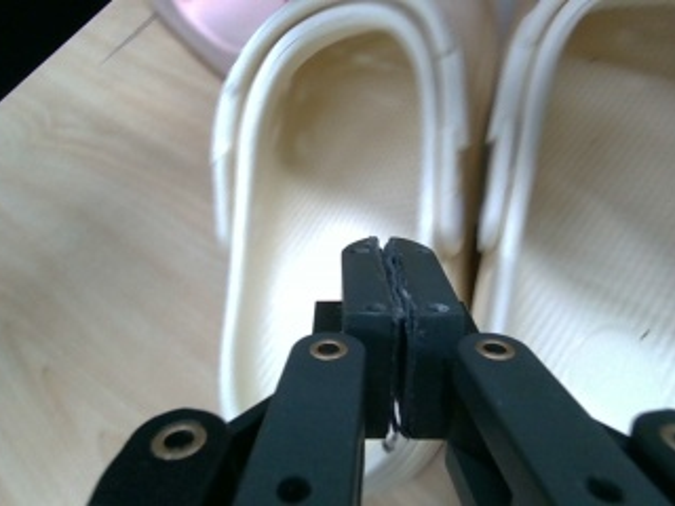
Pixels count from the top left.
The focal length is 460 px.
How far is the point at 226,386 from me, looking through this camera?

20.8 cm.

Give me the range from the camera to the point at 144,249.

27.1 cm.

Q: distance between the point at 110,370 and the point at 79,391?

1.9 cm.

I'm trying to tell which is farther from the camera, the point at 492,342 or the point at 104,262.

The point at 104,262.

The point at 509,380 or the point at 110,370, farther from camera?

The point at 110,370.

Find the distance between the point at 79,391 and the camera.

23.7 cm.

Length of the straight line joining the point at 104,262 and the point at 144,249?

2.7 cm.

